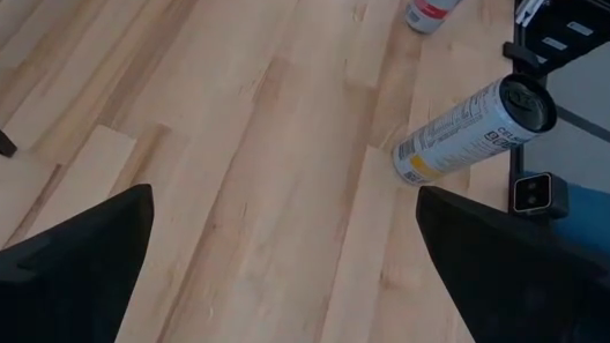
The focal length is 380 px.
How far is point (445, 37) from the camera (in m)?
0.54
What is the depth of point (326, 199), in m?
0.40
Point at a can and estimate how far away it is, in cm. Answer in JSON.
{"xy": [507, 113], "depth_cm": 29.4}
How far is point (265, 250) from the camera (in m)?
0.36
